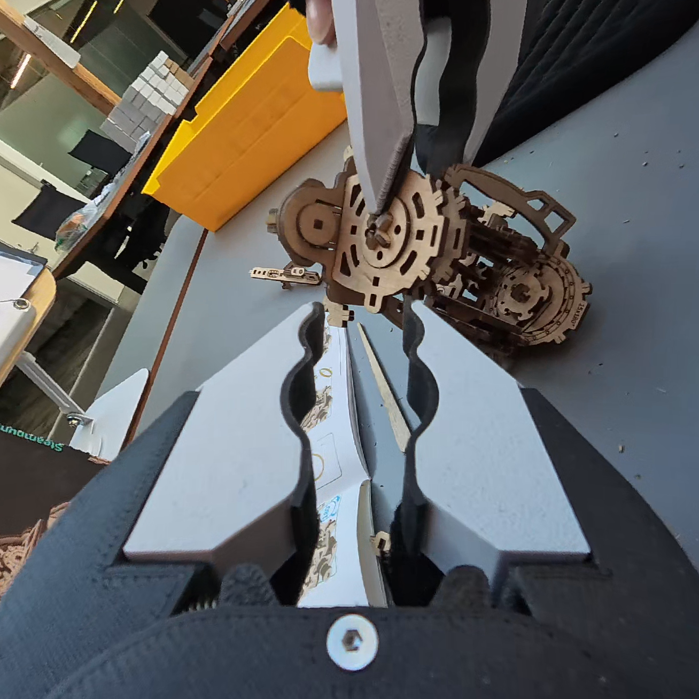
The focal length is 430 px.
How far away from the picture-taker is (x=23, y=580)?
0.063m

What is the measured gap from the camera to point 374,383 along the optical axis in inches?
9.78

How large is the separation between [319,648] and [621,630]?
38 mm

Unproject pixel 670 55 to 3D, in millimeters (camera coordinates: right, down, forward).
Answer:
(171, -156, 218)

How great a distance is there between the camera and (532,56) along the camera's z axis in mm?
271

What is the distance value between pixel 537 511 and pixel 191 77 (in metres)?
4.012

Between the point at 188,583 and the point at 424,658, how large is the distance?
1.31 inches

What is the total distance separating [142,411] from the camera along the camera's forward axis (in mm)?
472

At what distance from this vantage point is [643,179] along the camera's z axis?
194 mm

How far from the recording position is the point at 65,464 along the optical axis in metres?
0.286

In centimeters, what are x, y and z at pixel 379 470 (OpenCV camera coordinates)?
(1.6, 6.0, 21.6)

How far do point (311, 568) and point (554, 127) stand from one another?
27.7 cm

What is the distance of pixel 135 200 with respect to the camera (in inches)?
91.46

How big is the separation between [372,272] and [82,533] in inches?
4.30

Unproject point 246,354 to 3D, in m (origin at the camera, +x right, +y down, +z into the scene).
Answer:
(-0.025, 0.001, 0.107)

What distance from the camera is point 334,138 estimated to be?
19.64 inches

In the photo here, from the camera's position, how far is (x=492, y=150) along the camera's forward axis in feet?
0.894
